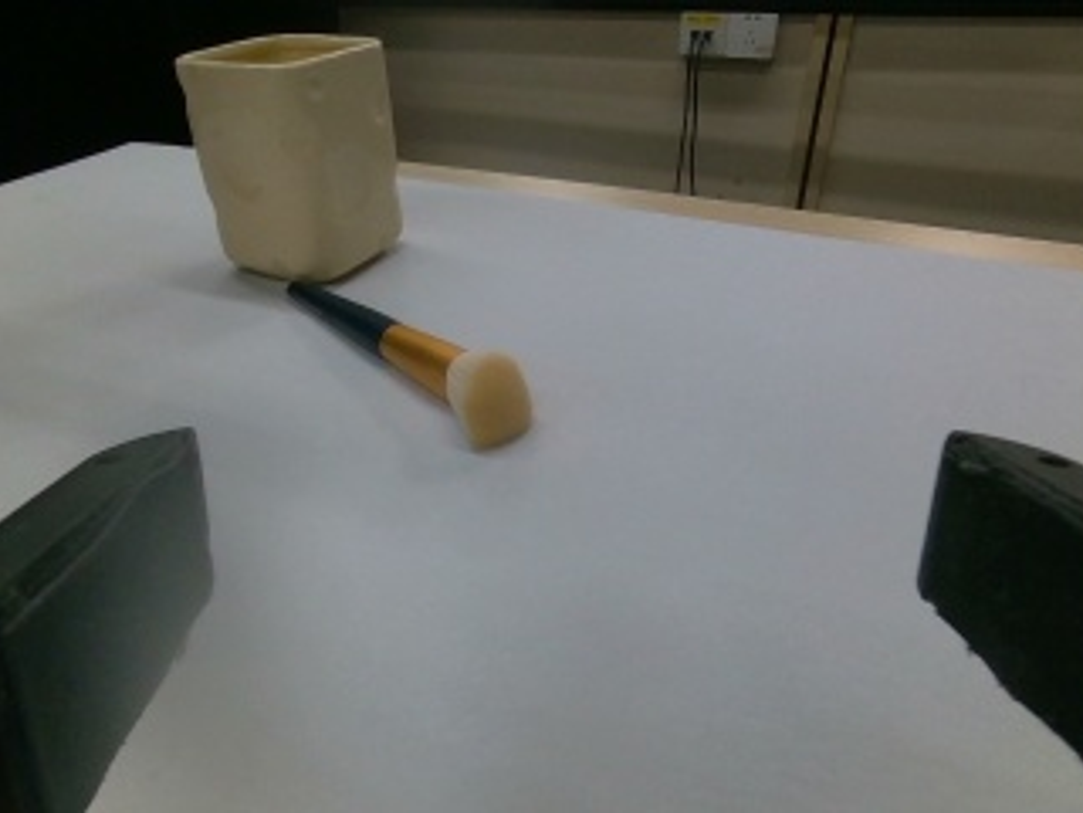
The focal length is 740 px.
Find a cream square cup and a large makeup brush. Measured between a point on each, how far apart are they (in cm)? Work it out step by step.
Cream square cup: pixel (285, 93), depth ~ 32.6 cm
Large makeup brush: pixel (468, 377), depth ~ 26.1 cm
Gap in the image plane ~ 15.4 cm
Depth gap = 32.6 - 26.1 = 6.5 cm
Distance = sqrt(gap in the image plane**2 + depth gap**2) = sqrt(15.4**2 + 6.5**2) = 16.7 cm
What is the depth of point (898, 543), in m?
0.216
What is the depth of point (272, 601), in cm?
20.9
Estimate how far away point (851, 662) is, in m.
0.184
